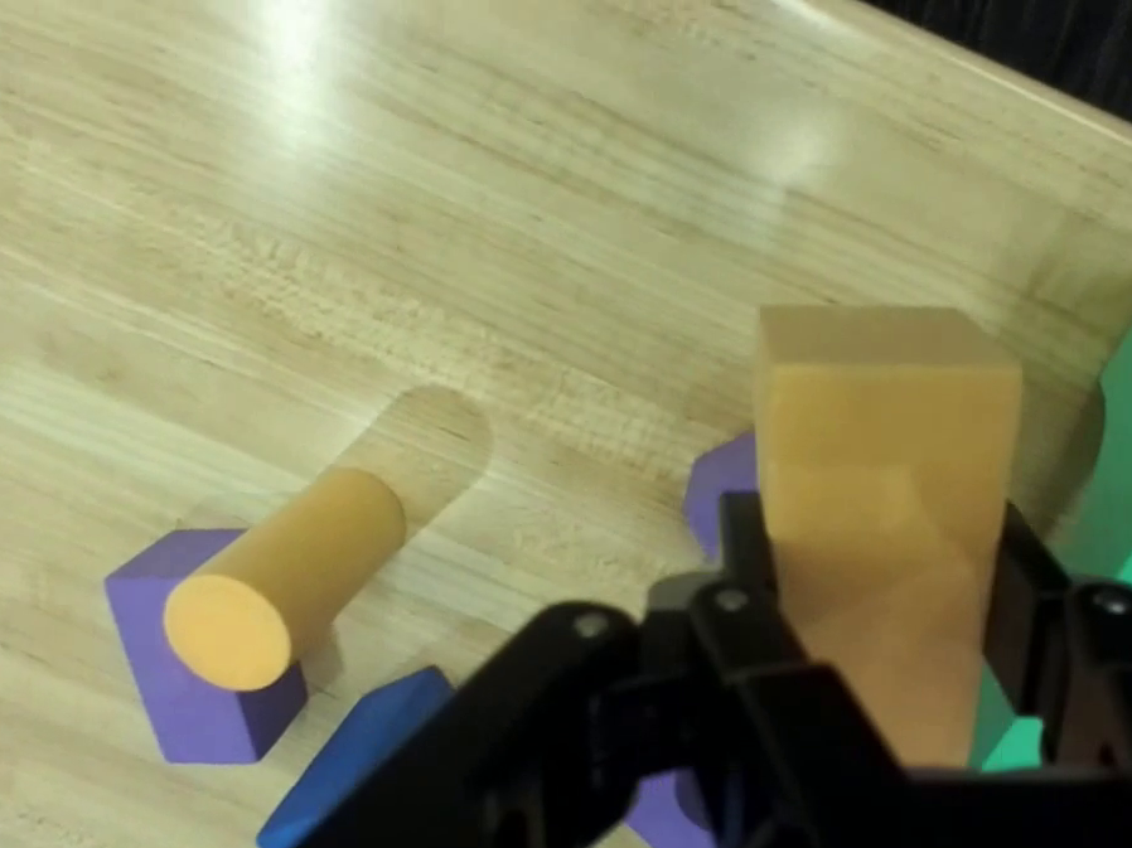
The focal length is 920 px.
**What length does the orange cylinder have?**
84 mm

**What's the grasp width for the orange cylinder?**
37 mm

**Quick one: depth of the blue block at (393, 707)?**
332 mm

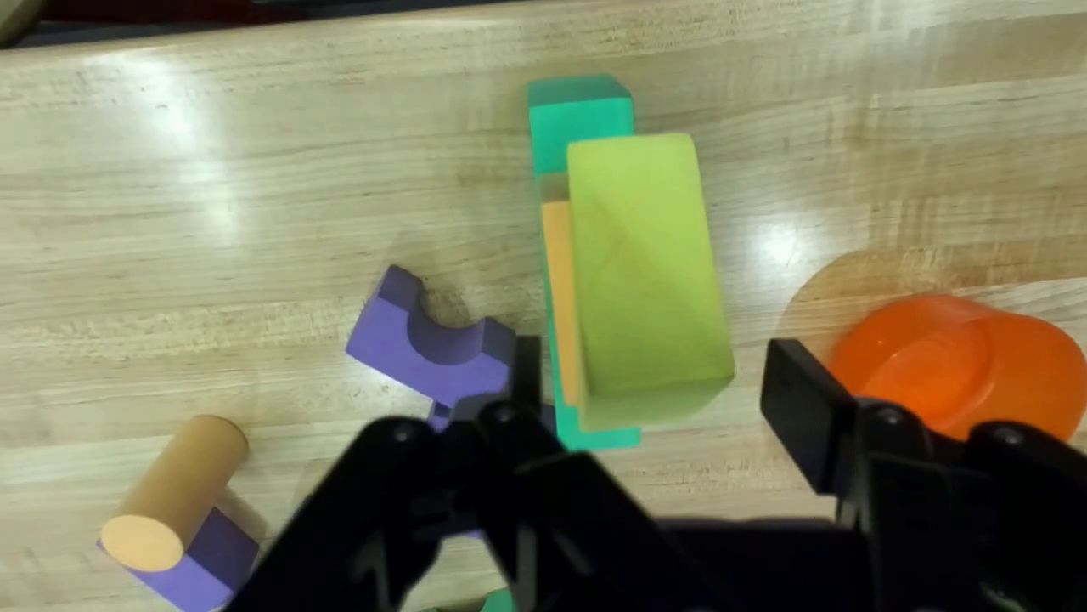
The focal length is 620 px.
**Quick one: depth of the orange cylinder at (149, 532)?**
296 mm

